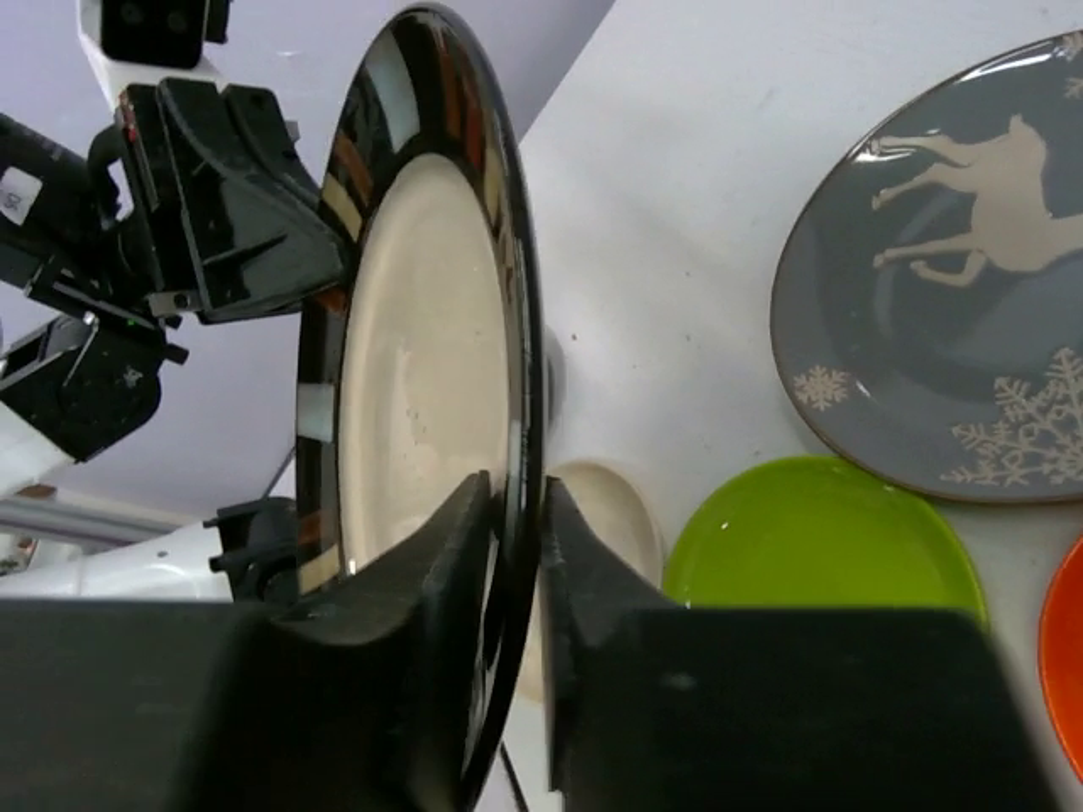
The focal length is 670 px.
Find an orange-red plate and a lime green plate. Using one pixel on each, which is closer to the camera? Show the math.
Orange-red plate: pixel (1055, 658), depth ≈ 23.3 cm
Lime green plate: pixel (806, 532), depth ≈ 31.9 cm
Depths: 23.3 < 31.9
Answer: orange-red plate
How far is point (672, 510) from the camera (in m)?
0.39
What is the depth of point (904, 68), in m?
0.36
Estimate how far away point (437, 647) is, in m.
0.08
